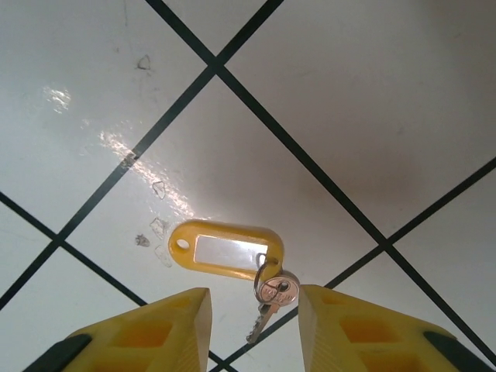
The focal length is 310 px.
**how much further forward from fingertips to the loose key at x=273, y=291
Answer in cm.**
3.4 cm

**Distance from the jaw tips to the yellow tag at x=224, y=249 along the approach axis (cm)?**
3.8 cm

**does the gripper's pointing line pass within 3 cm of the yellow tag at x=224, y=249**
yes

**pointing line of jaws within 1.4 cm of the loose key at x=273, y=291**
no

